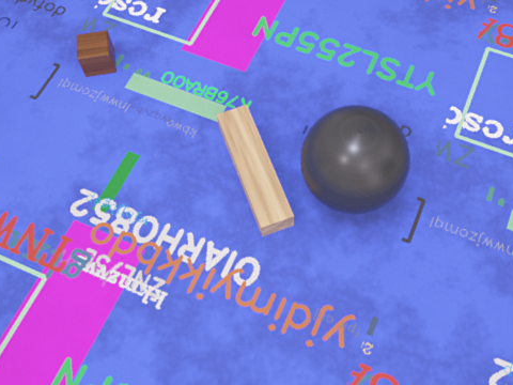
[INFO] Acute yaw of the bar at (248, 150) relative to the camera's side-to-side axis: 70°
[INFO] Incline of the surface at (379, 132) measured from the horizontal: 21°
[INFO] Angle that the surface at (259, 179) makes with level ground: 0°
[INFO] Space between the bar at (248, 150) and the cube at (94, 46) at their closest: 7 centimeters
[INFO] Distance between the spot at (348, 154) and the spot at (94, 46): 17 centimeters
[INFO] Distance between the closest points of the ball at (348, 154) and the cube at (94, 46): 13 centimeters
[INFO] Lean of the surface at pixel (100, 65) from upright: 0°
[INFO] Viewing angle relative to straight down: 26°
